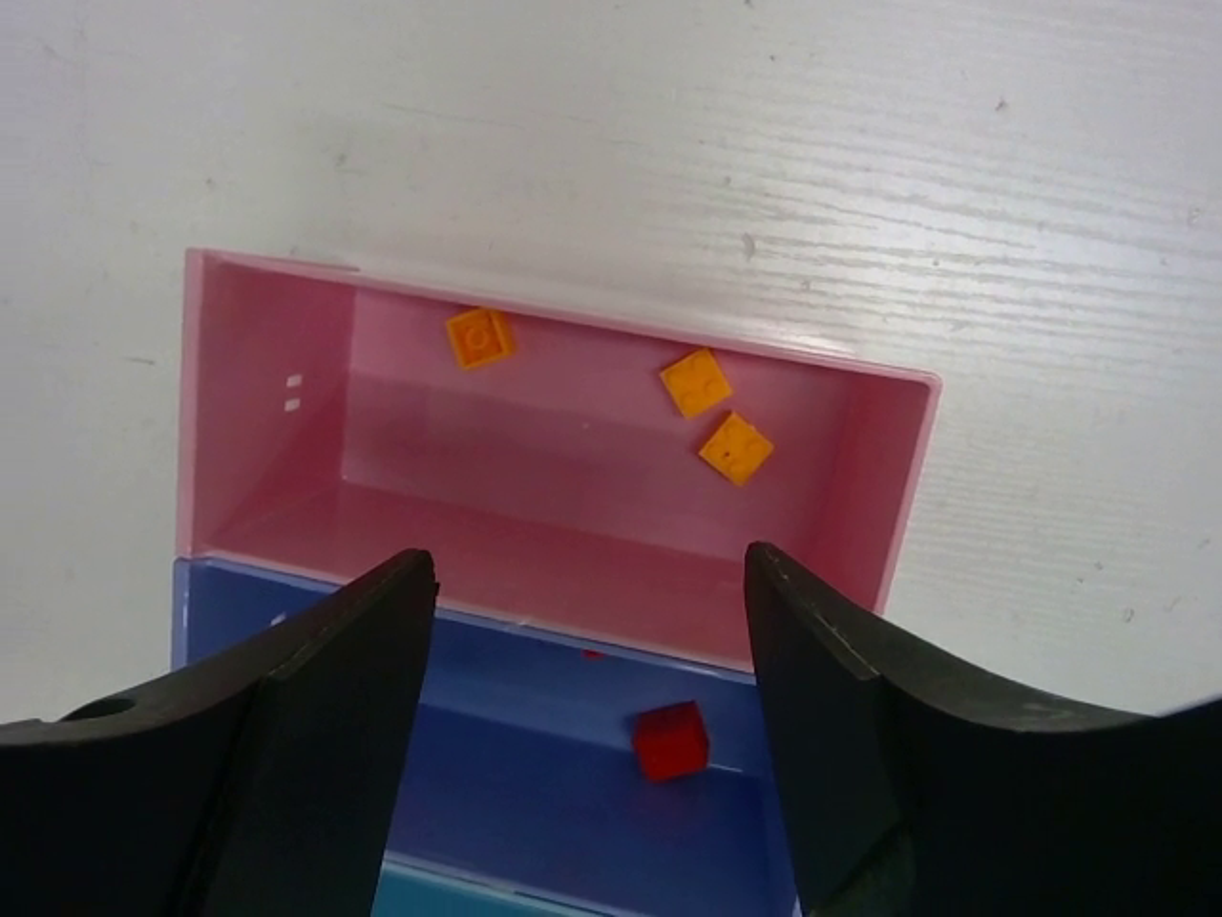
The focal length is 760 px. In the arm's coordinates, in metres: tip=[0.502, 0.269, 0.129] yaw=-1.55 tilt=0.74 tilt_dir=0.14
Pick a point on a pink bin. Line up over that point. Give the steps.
Pink bin: at (545, 469)
Spot straight below the gripper: (631, 485)
Gap right in the image ≈ -0.027 m
Gap up in the image ≈ 0.006 m
Image right, in the arm's axes = (cos(yaw), sin(yaw)) = (cos(-1.55), sin(-1.55)) = (0.021, -1.000)
Image up, in the arm's axes = (-sin(yaw), cos(yaw)) = (1.000, 0.021)
Move = gap right × image right + gap up × image up = -0.027 × (0.021, -1.000) + 0.006 × (1.000, 0.021) = (0.005, 0.027) m
Target = tip + move = (0.502, 0.269) + (0.005, 0.027) = (0.507, 0.296) m
Distance to move = √(0.005² + 0.027²) = 0.027 m
Lined up before the move (within 0.02 m)? 0.027 ≥ 0.02, so no
